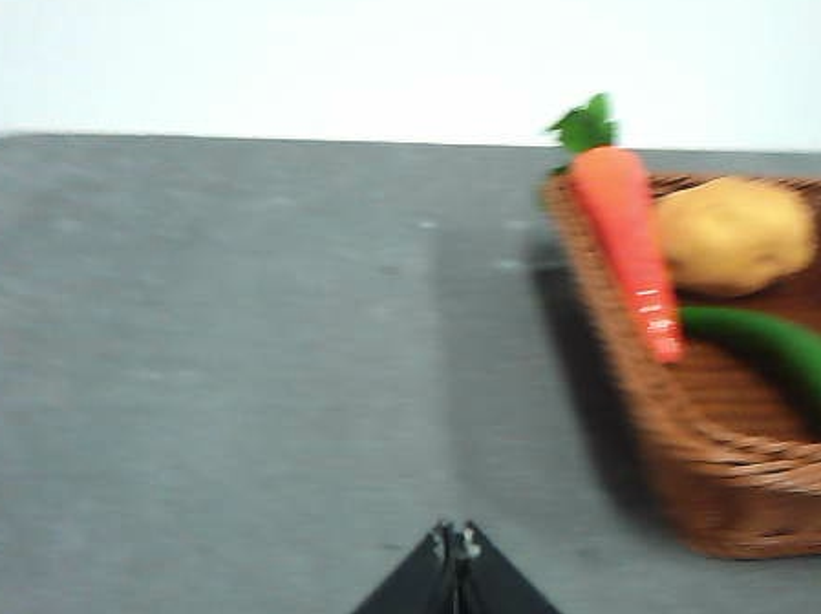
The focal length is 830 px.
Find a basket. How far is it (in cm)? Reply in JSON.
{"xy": [748, 486], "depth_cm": 25.1}
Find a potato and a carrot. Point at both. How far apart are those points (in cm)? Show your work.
Potato: at (732, 234), depth ≈ 43.4 cm
Carrot: at (611, 181), depth ≈ 43.9 cm
Offset across the image ≈ 6.8 cm
Depth offset = 43.9 − 43.4 = 0.5 cm
Straight-line distance = √(offset across the image² + depth offset²) = √(6.8² + 0.5²) = 6.8 cm
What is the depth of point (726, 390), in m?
0.385
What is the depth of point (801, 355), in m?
0.363
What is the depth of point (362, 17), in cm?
68.5
